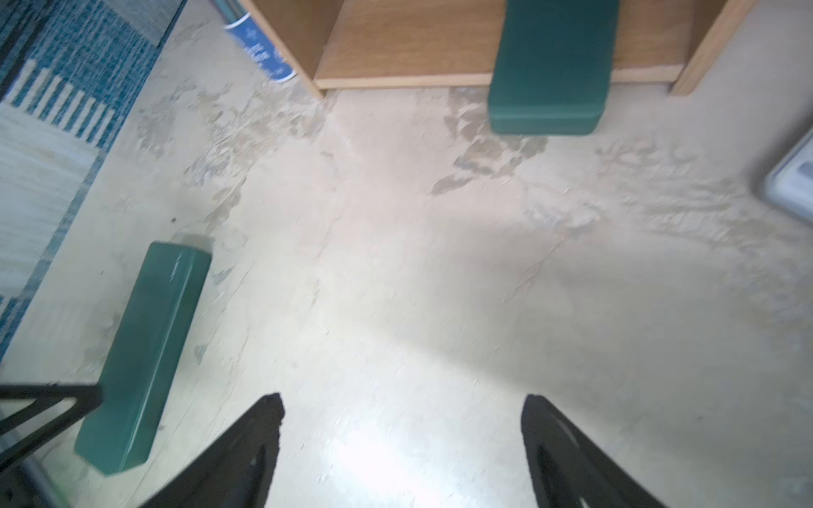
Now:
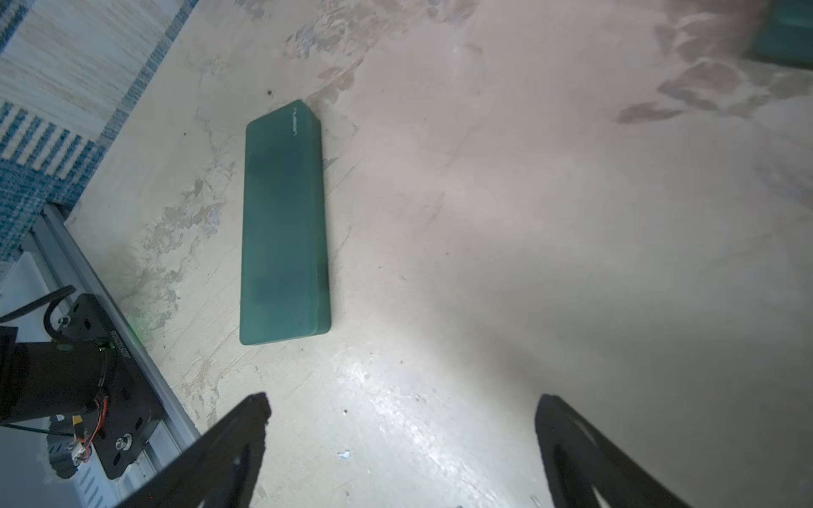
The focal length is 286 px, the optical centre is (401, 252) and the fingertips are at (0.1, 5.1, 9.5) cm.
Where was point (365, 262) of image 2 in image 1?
[263, 358]
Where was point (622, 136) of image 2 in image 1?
[437, 204]
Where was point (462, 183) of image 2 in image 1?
[331, 267]
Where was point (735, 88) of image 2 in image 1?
[501, 155]
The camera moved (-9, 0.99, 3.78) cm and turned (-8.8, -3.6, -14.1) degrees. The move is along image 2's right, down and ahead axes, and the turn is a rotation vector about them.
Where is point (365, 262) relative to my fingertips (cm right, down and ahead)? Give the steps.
Same point in image 1: (263, 358)
Lens distortion: small
Without the rotation = (263, 358) rotated by (8.8, 3.6, 14.1) degrees = (274, 277)
Shift in x = 274 - 365 = -91 px
Pixels from centre = 274 - 401 = -127 px
Depth = (focal length * move right - pixels from centre * move ahead) / shift = (286 * (-9) - (-127) * 3.78) / (-91) = (-2574 - (-480.06)) / (-91) = -2093.94 / (-91) = 23.0 cm
Right of the camera = (x - centre x) * depth / focal length = (365 - 401) * 23.0 / 286 = -2.9 cm
Down from the camera = (y - centre y) * depth / focal length = (262 - 252) * 23.0 / 286 = 0.8 cm
Offset = (right, down, depth) - fingertips = (-2.9, 0.8, 23.0) - (0.1, 5.1, 9.5) = (-3.0, -4.3, 13.5) cm
Would the fingertips close on that exact spot? no
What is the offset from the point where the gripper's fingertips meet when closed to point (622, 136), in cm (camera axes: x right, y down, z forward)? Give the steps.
Same point in image 1: (437, 204)
Lens distortion: small
Without the rotation = (437, 204) rotated by (8.8, 3.6, 14.1) degrees = (474, 170)
Shift in x = 474 - 622 = -148 px
Pixels from centre = 474 - 401 = 73 px
Depth = (focal length * move right - pixels from centre * move ahead) / shift = (286 * (-9) - 73 * 3.78) / (-148) = (-2574 - 275.94) / (-148) = -2849.94 / (-148) = 19.3 cm
Right of the camera ≈ 15.0 cm
Down from the camera ≈ -7.3 cm
Offset = (right, down, depth) - fingertips = (15.0, -7.3, 19.3) - (0.1, 5.1, 9.5) = (14.9, -12.4, 9.8) cm
Would the fingertips close on that exact spot? no
